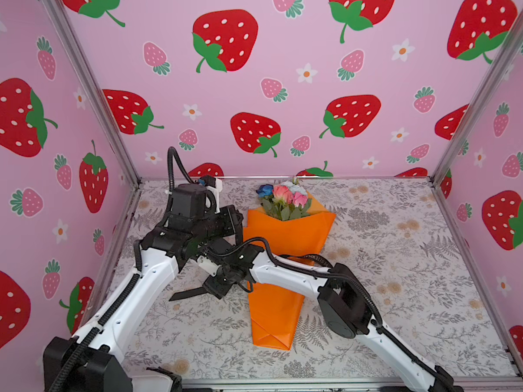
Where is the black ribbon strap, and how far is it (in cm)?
(203, 291), 94.7 cm
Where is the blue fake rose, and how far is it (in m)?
(264, 190), 1.139 m
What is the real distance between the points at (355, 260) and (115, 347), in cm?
76.4
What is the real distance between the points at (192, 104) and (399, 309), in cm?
90.2
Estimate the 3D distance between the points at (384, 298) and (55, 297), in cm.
89.5
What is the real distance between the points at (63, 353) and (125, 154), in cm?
89.0
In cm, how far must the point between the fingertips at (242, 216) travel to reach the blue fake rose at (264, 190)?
34.6
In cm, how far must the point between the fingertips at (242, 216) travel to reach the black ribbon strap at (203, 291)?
29.6
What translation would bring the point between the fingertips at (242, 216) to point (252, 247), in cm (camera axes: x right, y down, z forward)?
2.9, 7.2, -6.4
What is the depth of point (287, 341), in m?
0.83
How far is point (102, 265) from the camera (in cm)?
104.7
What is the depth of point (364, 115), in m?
1.08
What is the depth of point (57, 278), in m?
0.82
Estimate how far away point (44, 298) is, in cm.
78.0
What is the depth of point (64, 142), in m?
0.79
